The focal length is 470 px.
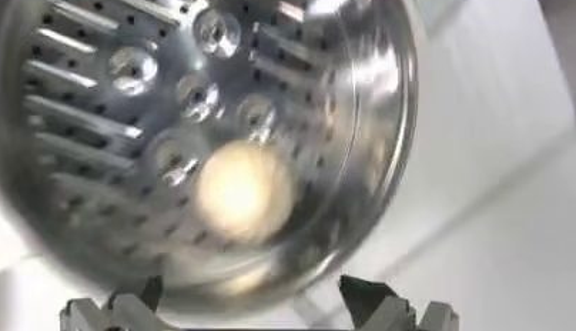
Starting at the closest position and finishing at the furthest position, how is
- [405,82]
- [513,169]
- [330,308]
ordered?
[405,82] < [330,308] < [513,169]

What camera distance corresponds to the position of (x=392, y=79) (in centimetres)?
38.5

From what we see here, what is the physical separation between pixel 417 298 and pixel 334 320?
111mm

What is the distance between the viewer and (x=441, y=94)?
0.654 m

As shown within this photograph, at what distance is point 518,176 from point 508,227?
0.226ft

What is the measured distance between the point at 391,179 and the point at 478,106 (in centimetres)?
38.0

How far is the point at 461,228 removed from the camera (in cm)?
62.7

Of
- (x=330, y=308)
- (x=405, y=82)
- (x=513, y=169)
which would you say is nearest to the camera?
(x=405, y=82)

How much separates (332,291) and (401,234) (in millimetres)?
119

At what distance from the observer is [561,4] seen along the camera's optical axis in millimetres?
949

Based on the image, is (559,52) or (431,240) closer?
(431,240)

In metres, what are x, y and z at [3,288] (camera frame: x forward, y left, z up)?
(0.423, 0.278, -0.121)

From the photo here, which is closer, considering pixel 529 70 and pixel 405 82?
pixel 405 82

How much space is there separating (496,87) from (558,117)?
3.83 inches

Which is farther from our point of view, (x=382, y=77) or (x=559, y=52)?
(x=559, y=52)

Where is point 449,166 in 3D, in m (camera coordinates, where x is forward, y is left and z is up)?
(0.661, -0.216, -0.001)

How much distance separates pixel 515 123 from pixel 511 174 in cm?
8.8

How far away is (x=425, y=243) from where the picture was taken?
0.624m

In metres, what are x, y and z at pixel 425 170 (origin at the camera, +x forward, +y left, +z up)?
(0.645, -0.180, -0.007)

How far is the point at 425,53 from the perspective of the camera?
644 millimetres

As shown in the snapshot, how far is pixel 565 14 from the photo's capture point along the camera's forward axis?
90.3 cm

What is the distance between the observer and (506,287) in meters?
0.608

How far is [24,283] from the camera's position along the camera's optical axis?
43.3cm
